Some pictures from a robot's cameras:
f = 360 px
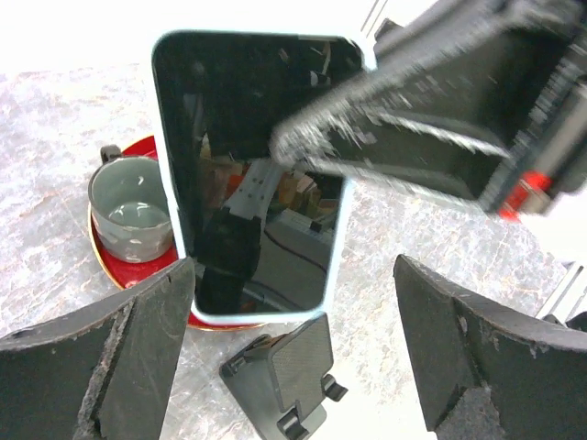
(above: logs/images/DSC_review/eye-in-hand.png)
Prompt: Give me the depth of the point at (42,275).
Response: 14.5 inches

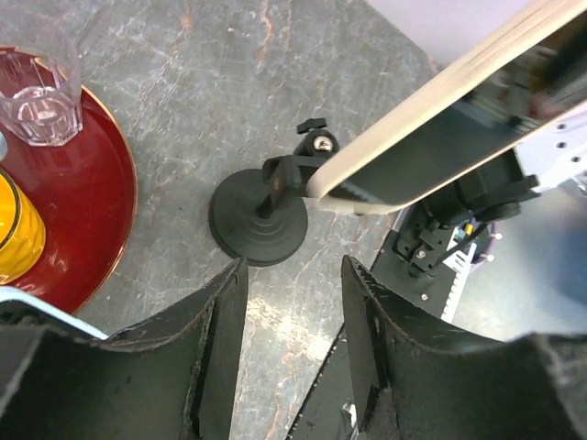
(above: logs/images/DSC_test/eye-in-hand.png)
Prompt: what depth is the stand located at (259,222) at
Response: 15.3 inches

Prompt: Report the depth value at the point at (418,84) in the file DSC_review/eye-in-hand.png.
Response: 4.5 inches

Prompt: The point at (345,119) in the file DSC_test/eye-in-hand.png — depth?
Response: 19.6 inches

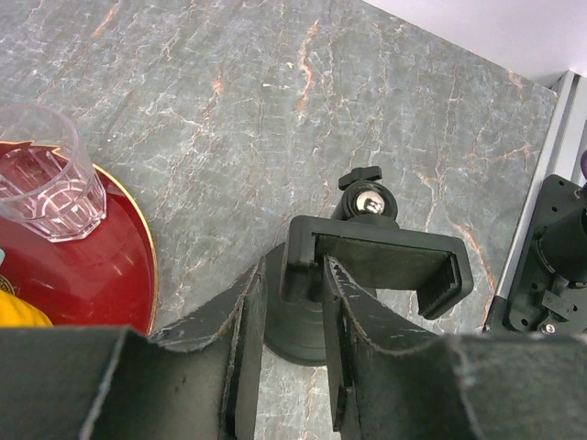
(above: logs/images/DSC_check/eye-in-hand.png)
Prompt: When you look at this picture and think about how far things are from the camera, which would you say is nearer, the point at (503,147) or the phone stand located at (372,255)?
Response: the phone stand located at (372,255)

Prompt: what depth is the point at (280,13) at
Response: 19.3 inches

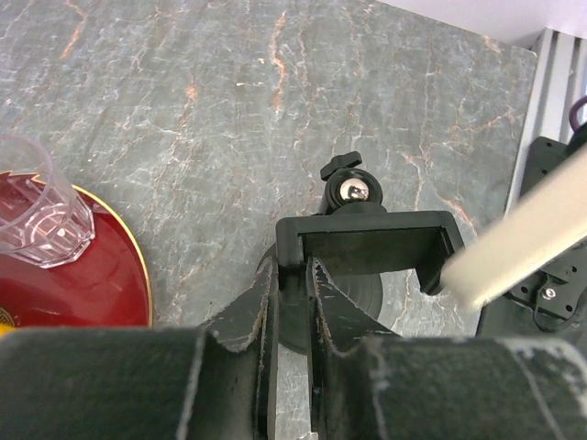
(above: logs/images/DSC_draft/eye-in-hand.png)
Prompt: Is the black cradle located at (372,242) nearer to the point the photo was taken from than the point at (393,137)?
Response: yes

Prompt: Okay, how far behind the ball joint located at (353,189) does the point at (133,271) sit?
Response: 5.8 inches

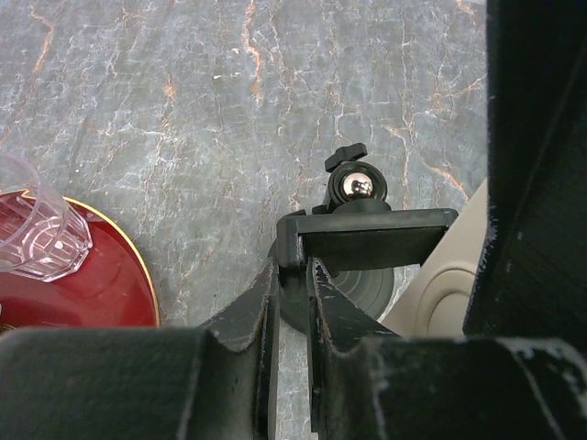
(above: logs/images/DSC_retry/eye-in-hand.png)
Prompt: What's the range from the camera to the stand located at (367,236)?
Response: 5.6 inches

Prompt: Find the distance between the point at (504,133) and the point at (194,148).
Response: 14.2 inches

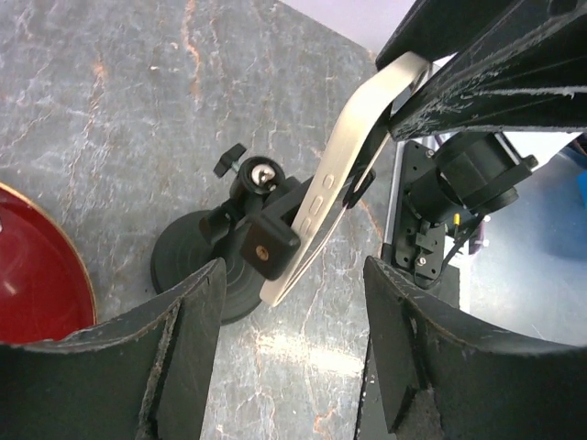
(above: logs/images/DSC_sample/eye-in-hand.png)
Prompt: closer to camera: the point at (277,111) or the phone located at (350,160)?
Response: the phone located at (350,160)

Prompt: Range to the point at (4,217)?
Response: 11.5 inches

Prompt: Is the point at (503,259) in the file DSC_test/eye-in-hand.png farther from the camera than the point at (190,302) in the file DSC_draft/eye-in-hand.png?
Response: yes

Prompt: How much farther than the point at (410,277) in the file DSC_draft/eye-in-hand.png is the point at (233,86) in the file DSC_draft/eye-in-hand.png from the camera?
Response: 3.6 inches

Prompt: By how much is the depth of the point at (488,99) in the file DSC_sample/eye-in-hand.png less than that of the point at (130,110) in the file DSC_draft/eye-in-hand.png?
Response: 10.4 inches

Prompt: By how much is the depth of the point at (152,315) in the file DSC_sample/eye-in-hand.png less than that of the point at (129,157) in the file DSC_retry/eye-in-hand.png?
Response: 11.4 inches

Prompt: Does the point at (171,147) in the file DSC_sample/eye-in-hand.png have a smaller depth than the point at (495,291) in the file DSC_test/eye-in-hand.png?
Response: yes

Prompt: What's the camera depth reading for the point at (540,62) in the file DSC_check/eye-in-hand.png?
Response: 20.1 inches

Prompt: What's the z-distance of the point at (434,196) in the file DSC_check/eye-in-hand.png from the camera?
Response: 15.2 inches

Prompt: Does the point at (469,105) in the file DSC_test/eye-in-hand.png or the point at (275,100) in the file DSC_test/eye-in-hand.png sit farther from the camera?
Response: the point at (275,100) in the file DSC_test/eye-in-hand.png

